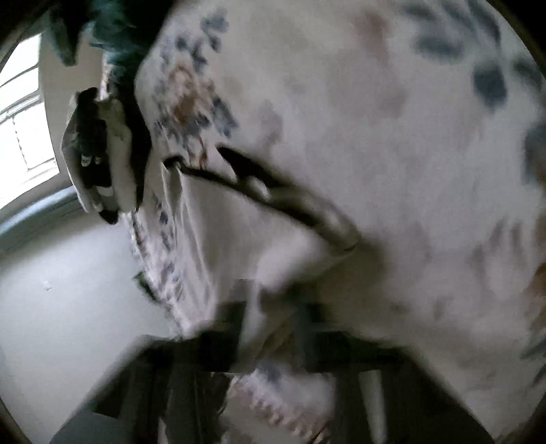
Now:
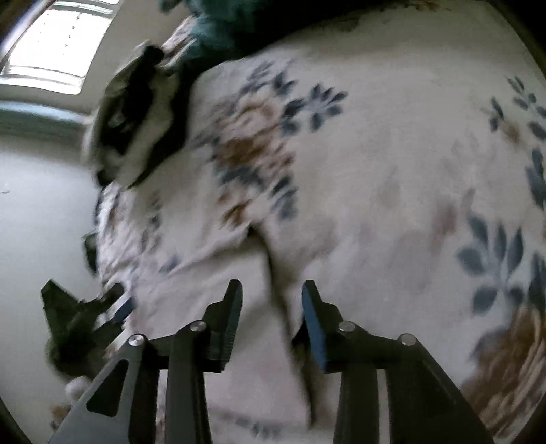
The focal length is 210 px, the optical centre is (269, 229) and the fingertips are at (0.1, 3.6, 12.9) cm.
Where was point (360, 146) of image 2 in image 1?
[255, 29]
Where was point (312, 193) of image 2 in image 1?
[240, 94]
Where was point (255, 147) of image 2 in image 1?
[189, 99]
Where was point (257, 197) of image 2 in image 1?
[209, 133]
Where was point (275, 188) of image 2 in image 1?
[214, 115]
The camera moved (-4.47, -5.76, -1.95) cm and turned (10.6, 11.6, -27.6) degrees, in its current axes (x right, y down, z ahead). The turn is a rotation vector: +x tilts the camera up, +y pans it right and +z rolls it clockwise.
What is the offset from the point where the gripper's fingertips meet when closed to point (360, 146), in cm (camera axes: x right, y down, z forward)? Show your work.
In image 1: (255, 29)
Lens distortion: too large to triangulate
Depth by eye ≈ 15.6 cm
Right of the camera ≈ 7.7 cm
Down from the camera ≈ -7.0 cm
Offset = (right, down, depth) − fingertips = (7.7, -7.0, 15.6) − (0.1, 3.6, 12.9) = (7.6, -10.6, 2.7) cm
If I closed now, would that point be between the fingertips? no
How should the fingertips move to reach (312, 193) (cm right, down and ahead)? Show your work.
In image 1: (240, 94)
Lens distortion: too large to triangulate
Depth by eye ≈ 18.1 cm
Right of the camera = (x − centre x) × depth ÷ focal length = (312 − 269) × 18.1 ÷ 210 = 3.7 cm
Down from the camera = (y − centre y) × depth ÷ focal length = (193 − 229) × 18.1 ÷ 210 = -3.1 cm
Offset = (right, down, depth) − fingertips = (3.7, -3.1, 18.1) − (0.1, 3.6, 12.9) = (3.6, -6.7, 5.2) cm
If I closed now, would that point be between the fingertips? no
